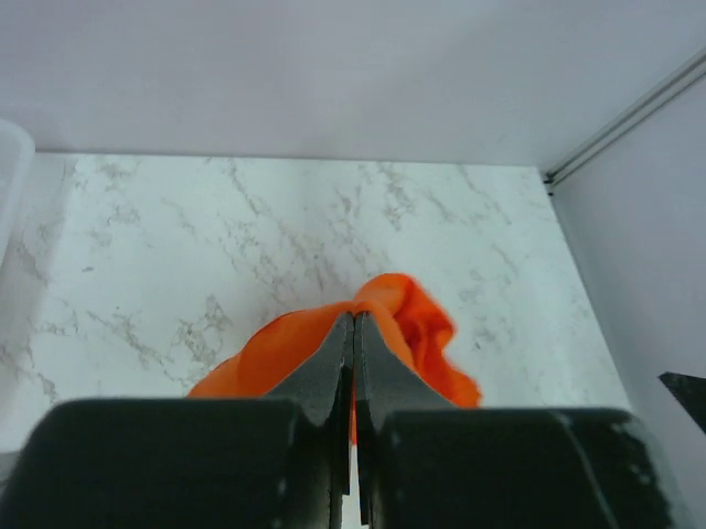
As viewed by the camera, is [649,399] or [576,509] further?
[649,399]

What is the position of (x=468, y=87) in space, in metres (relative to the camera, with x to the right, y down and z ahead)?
(0.158, -0.259, 0.624)

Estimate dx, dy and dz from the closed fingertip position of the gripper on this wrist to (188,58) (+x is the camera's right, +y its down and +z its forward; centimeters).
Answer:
(-19.0, -25.1, 33.1)

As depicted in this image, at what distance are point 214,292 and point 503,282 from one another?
478 millimetres

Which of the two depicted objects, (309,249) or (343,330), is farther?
(309,249)

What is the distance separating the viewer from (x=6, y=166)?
0.464m

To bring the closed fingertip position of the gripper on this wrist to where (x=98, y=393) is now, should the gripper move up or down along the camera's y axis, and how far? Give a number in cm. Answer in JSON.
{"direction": "down", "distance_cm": 12.6}

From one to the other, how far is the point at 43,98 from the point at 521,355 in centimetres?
74.5

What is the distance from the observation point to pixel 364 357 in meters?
0.099

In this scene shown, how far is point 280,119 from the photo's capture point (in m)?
0.608

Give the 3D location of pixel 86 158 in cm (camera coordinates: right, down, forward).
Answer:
(-37.2, -14.7, 58.3)

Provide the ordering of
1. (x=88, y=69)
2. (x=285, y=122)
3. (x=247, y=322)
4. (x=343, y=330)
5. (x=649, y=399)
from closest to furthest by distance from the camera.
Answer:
(x=343, y=330), (x=88, y=69), (x=247, y=322), (x=285, y=122), (x=649, y=399)

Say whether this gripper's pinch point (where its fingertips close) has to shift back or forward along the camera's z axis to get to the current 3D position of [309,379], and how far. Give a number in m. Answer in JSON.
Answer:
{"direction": "back", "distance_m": 0.063}

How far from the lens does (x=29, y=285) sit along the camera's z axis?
19.76 inches

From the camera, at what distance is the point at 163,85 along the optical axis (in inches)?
20.02

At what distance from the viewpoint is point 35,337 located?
485 millimetres

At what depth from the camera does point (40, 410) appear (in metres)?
0.461

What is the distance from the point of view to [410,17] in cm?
48.7

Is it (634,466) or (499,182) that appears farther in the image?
(499,182)

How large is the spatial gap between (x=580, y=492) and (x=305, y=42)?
1.773ft

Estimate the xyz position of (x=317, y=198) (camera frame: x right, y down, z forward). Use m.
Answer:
(-0.067, -0.107, 0.685)

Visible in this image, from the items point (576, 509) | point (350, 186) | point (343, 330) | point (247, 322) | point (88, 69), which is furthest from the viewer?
point (350, 186)

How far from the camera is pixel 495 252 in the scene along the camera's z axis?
77.2cm

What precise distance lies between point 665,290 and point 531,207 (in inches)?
10.71

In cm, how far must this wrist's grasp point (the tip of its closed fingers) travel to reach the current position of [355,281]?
50.5

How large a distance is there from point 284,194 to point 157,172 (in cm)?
18.1

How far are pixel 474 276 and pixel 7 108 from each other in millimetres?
679
